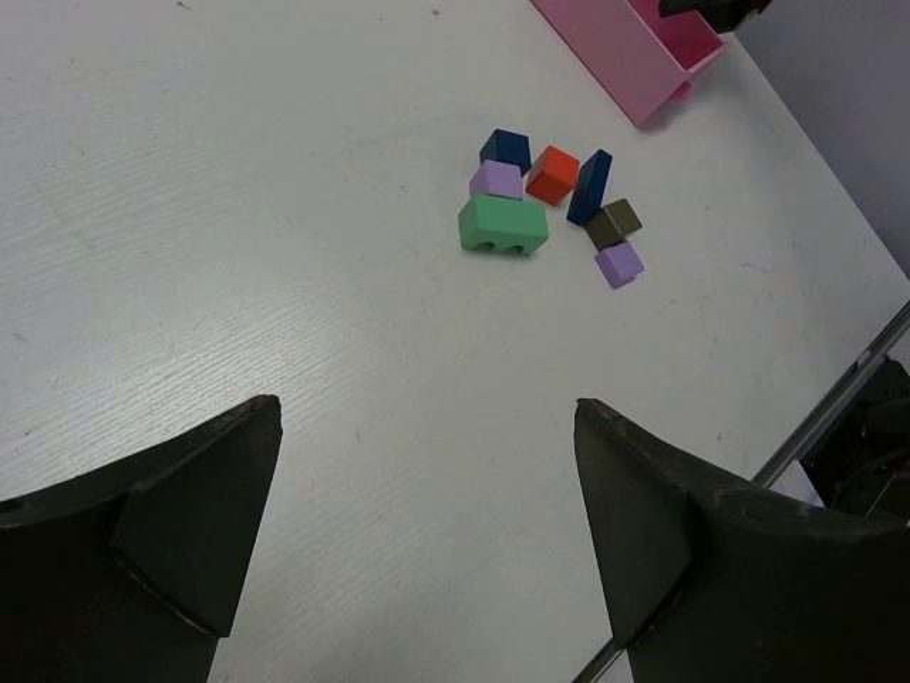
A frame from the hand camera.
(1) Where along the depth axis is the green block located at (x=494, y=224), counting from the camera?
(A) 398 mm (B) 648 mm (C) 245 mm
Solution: (A)
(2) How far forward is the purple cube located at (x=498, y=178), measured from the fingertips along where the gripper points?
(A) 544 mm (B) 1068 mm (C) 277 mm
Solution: (C)
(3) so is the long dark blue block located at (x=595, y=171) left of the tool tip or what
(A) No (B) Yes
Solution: (A)
